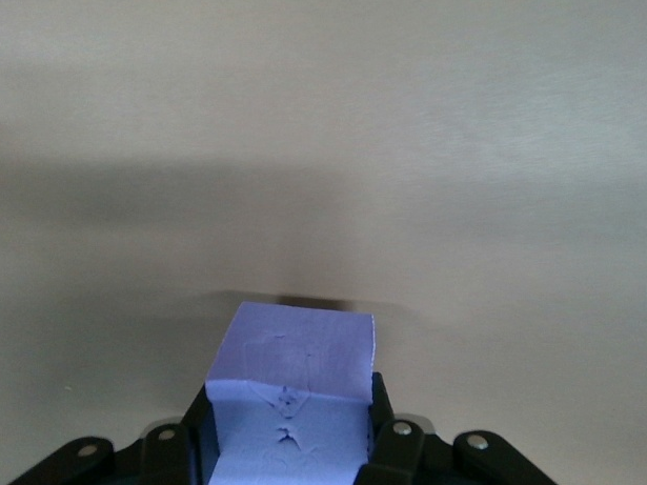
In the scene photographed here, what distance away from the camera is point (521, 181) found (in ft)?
0.629

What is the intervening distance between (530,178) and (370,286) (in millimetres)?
92

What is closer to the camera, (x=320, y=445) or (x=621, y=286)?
(x=320, y=445)

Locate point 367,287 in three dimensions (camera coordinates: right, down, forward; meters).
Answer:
(0.022, 0.023, 0.205)

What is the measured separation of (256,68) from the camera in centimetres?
18.7

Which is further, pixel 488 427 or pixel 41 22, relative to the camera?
pixel 488 427

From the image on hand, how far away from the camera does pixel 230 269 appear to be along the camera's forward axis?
0.206 m

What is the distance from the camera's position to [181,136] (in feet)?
0.637

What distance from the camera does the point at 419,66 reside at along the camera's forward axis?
0.602ft

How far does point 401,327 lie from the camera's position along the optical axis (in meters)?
0.209

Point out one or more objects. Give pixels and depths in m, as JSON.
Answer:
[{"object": "purple block", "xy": [291, 395], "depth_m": 0.130}]

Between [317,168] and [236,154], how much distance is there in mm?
39

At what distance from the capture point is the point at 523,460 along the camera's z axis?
0.098 m

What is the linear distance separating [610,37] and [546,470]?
220 mm

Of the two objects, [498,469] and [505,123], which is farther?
[505,123]

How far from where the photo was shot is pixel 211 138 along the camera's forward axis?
194 mm

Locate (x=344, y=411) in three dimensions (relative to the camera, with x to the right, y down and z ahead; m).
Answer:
(0.007, 0.054, 0.129)

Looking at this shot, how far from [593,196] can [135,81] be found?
0.223m
